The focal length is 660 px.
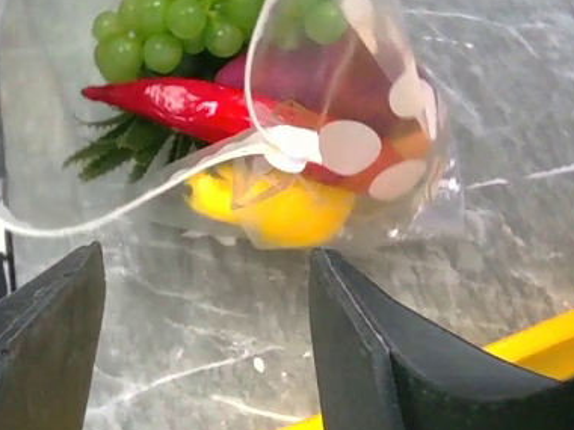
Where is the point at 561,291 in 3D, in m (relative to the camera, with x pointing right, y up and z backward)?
(0.169, -0.047, -0.423)

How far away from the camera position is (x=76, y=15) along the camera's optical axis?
0.432m

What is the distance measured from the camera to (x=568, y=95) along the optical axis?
464 millimetres

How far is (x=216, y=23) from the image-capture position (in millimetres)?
296

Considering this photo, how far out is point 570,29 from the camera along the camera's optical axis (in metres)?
0.480

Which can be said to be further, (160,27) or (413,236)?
(413,236)

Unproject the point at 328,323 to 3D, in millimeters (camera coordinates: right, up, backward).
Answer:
(7, -20, -123)

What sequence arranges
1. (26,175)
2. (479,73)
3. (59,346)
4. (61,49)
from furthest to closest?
(479,73), (61,49), (26,175), (59,346)

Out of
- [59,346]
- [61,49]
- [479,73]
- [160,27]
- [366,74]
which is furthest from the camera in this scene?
[479,73]

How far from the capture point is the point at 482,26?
47.1 cm

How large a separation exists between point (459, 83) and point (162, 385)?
0.278m

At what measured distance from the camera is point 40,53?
1.380 ft

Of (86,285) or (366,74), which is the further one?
(366,74)

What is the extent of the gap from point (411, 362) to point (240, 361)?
1.021 ft

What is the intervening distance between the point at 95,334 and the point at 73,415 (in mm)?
21

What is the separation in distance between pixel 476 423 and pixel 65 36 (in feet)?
1.416

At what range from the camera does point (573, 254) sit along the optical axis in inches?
16.99

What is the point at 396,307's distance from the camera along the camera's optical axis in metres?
0.108

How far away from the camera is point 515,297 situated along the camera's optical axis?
418 millimetres

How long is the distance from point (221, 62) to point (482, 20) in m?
0.244

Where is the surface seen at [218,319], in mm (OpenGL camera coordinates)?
(-41, -61, -389)

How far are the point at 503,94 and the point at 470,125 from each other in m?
0.036

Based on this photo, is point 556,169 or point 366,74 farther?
point 556,169
